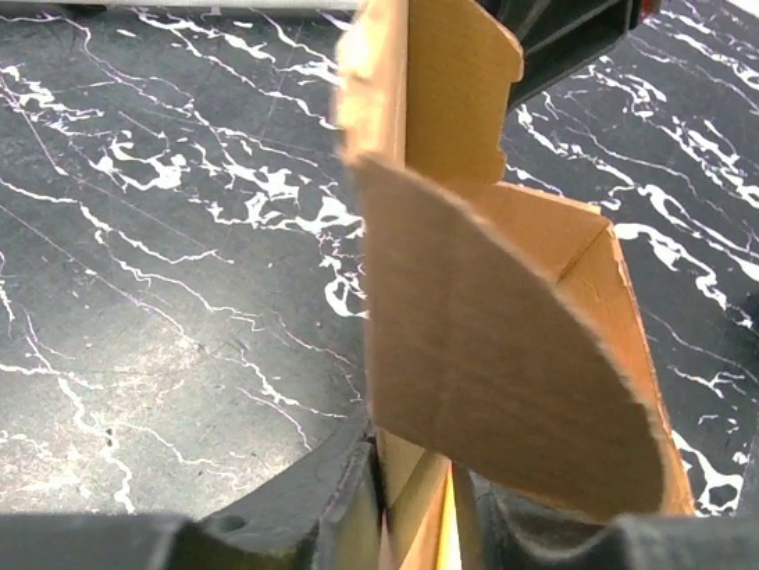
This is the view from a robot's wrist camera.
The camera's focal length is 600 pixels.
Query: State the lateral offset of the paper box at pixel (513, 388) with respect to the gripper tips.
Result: Roughly 13 mm right.
